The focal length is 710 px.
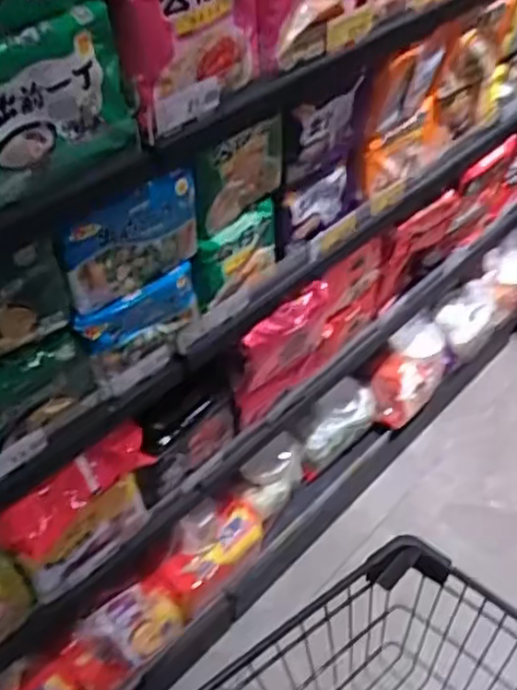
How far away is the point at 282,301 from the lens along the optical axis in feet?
3.592

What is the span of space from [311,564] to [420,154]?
0.867 metres

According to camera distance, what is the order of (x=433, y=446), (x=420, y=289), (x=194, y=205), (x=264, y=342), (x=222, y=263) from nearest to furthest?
(x=194, y=205)
(x=222, y=263)
(x=264, y=342)
(x=420, y=289)
(x=433, y=446)

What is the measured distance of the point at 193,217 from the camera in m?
0.860

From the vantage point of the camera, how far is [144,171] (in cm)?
78.9

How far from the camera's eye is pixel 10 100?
65.5cm

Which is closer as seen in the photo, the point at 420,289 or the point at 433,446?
the point at 420,289

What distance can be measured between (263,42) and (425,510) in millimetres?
1152

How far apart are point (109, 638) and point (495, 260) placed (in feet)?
4.114

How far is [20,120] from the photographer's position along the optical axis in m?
0.673

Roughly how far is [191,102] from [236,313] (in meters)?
0.316

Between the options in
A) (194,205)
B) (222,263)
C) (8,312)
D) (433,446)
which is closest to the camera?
(8,312)

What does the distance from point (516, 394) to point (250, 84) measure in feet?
4.327

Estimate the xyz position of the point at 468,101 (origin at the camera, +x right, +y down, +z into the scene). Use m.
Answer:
(0.365, -0.415, 1.272)

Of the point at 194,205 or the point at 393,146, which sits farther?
the point at 393,146

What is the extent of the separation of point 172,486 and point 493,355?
1.213 metres

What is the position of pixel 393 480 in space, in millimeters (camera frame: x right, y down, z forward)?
(324, 325, 1661)

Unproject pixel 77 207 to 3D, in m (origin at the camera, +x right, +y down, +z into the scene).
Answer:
(-0.181, -0.135, 0.749)

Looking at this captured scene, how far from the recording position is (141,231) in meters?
0.813

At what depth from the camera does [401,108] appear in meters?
1.129

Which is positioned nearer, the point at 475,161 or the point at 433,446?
the point at 475,161

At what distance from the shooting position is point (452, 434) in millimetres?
1770

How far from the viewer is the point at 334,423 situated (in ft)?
4.869
